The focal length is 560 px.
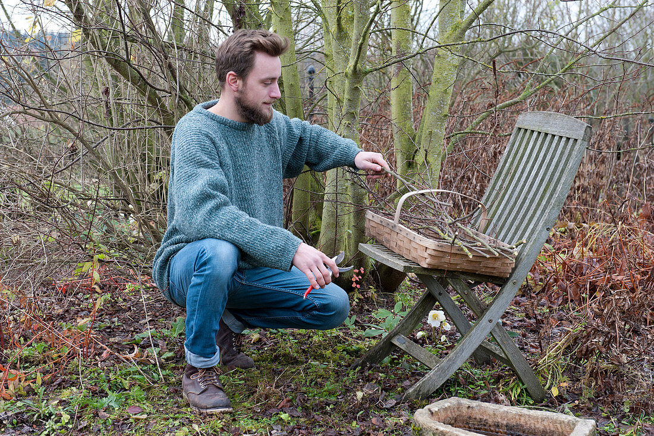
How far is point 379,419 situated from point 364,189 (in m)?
1.55

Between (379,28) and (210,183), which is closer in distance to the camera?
(210,183)

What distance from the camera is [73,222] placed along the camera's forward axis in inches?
142

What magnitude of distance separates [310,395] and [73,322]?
1828 millimetres

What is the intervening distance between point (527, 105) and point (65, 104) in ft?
13.4

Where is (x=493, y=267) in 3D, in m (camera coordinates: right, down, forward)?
(0.73, 0.22, 2.45)

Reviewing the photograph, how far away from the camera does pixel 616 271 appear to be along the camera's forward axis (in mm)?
3973

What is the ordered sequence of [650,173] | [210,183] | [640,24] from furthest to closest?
[640,24], [650,173], [210,183]

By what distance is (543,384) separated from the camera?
287cm

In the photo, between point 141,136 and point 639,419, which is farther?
point 141,136

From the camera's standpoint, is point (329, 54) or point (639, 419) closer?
point (639, 419)

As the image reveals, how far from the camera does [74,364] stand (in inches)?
118

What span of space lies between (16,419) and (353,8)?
295 centimetres

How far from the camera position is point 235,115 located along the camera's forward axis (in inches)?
111

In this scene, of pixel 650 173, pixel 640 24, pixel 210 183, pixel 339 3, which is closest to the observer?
pixel 210 183

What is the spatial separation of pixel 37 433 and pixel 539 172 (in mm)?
2584

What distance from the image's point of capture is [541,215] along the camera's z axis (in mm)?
2582

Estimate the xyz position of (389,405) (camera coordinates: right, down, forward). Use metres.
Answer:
(0.29, 0.89, 2.64)

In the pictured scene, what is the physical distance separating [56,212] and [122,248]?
0.49 m

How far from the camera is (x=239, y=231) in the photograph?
2.45 meters

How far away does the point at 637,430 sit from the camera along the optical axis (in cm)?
247

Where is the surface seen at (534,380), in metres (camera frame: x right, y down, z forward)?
(1.01, 0.79, 2.73)

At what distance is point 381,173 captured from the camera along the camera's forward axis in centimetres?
303
